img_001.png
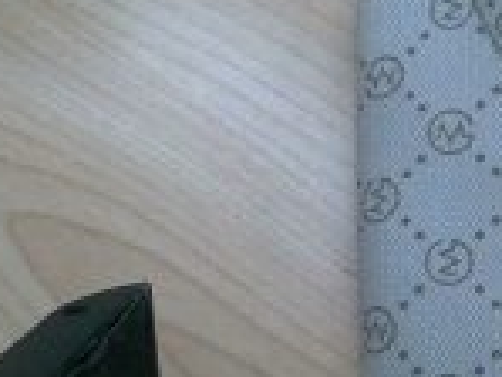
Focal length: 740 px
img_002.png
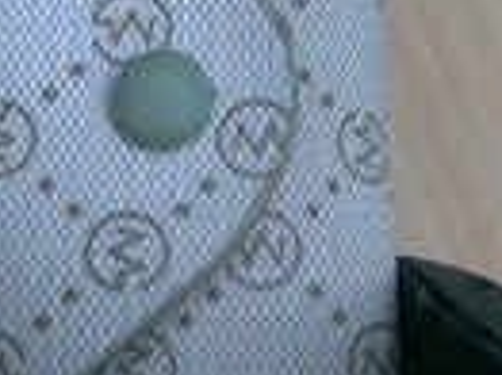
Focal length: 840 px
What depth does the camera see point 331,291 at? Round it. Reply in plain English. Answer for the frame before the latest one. Estimated at 15 cm.
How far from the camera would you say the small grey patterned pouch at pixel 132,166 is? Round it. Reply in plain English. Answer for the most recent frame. About 8 cm.
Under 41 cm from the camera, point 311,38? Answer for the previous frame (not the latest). Yep
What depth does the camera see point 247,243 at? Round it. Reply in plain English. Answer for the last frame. Approximately 9 cm.
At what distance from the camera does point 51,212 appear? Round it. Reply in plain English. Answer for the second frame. I'd estimate 8 cm.
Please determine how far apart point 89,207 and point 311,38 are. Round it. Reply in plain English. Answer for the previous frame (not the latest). Around 6 cm.
